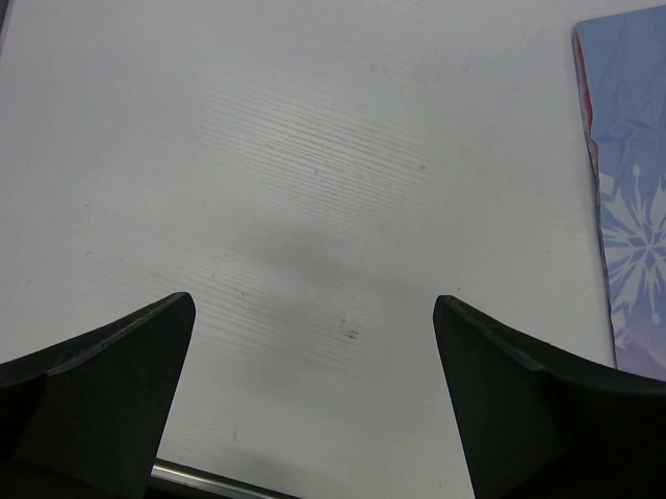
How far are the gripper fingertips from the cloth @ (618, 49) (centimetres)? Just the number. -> 29.2
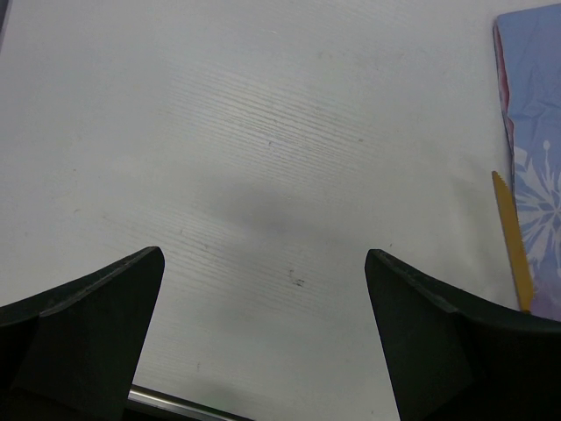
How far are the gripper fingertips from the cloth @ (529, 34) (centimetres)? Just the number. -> 28.9
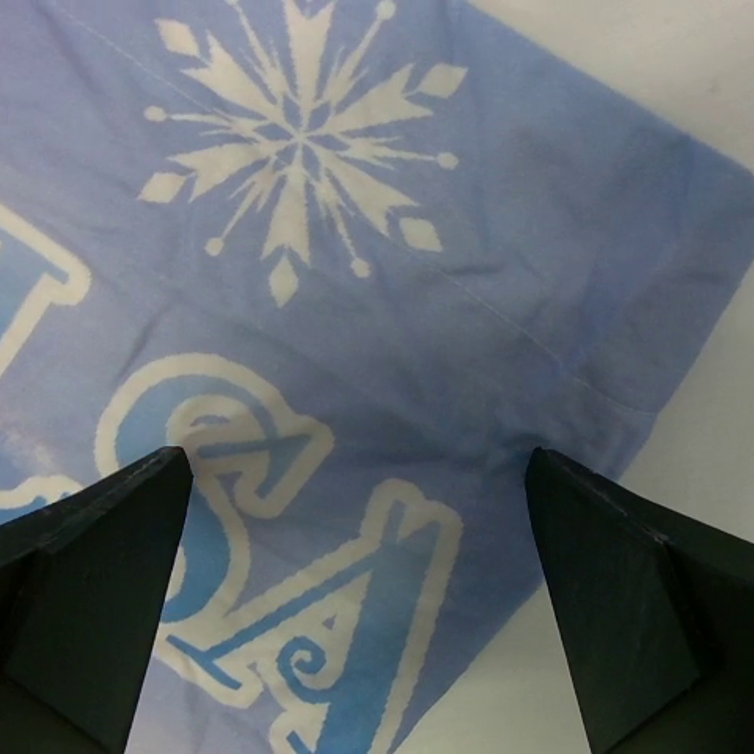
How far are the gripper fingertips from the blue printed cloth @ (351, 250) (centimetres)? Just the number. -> 5.0
